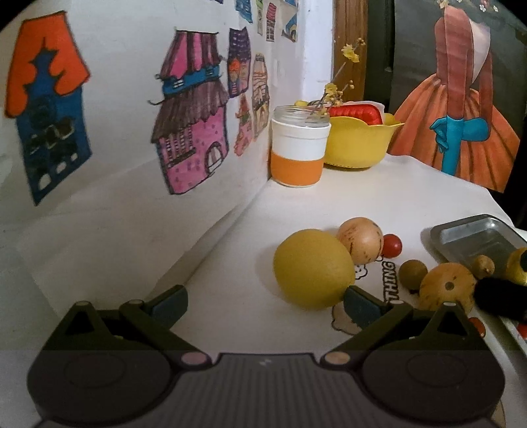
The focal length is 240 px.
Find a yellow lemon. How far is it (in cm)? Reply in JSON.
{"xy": [313, 268], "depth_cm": 15.4}
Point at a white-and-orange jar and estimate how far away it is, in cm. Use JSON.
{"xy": [300, 132], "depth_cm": 29.5}
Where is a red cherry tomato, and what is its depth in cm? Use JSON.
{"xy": [392, 247], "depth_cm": 21.7}
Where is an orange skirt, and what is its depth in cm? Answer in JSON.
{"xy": [427, 106], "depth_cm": 58.7}
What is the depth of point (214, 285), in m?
0.193
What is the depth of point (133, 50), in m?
0.085
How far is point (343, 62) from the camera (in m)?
0.441
